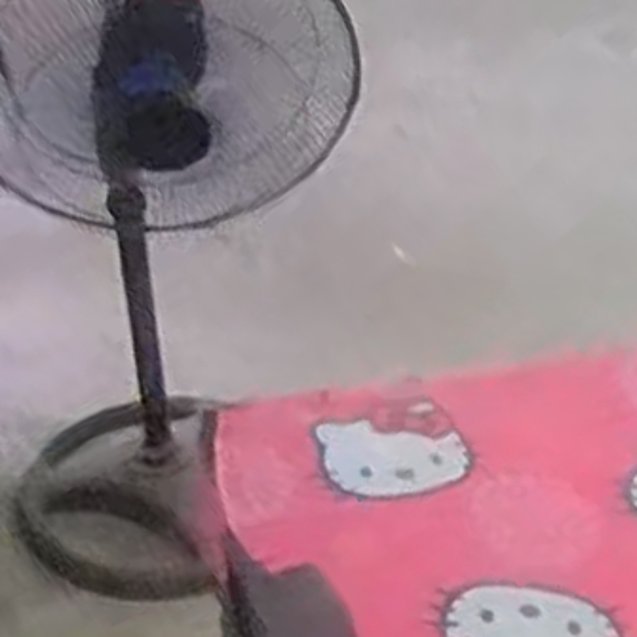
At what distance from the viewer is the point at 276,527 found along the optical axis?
65.8 cm

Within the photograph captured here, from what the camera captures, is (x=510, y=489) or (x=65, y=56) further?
(x=65, y=56)

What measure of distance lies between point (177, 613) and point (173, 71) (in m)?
0.759

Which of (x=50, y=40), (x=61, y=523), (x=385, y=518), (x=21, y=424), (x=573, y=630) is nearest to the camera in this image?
(x=573, y=630)

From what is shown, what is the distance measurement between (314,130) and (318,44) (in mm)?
110

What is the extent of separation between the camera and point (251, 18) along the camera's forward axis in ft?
4.885

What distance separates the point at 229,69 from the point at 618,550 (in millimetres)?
990

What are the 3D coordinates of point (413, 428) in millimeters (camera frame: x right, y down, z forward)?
(52, 61, 725)

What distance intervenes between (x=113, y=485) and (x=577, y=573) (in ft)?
4.617

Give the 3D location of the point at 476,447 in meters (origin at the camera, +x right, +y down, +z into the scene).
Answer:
(0.086, 0.071, 0.723)

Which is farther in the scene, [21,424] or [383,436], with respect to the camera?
[21,424]

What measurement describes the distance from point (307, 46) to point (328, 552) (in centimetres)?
98.1

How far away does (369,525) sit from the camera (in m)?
0.666

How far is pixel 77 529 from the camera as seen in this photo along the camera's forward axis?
1.999m

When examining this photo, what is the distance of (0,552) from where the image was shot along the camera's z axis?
1.960 meters

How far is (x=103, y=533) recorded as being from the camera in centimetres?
199.0

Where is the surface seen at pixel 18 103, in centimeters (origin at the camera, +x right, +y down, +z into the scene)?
(-34.0, -24.3, 148.3)

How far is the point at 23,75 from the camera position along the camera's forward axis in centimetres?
147.1

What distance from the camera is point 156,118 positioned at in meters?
1.545

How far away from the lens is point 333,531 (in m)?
0.660

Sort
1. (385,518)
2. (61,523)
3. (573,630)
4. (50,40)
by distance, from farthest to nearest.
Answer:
(61,523) > (50,40) > (385,518) > (573,630)

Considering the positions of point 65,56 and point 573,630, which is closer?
point 573,630

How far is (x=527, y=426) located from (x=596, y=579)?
0.126 meters
